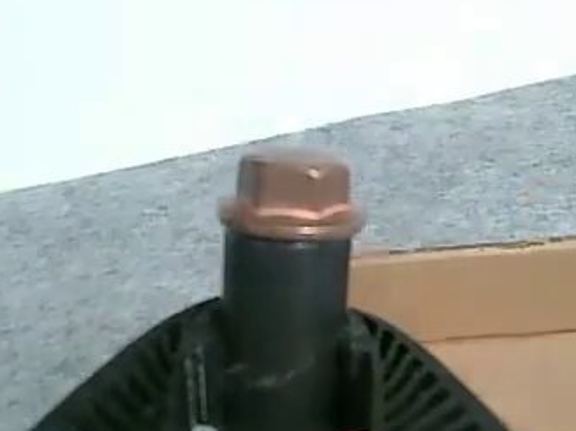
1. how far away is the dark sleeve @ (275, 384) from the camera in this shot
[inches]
It's 4.4 in away.
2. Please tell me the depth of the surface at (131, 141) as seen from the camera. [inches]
18.1 in or so.
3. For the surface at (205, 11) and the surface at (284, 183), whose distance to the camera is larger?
The surface at (205, 11) is farther.
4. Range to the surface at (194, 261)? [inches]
It's roughly 14.7 in from the lens.
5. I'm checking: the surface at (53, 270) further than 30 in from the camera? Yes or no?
No.
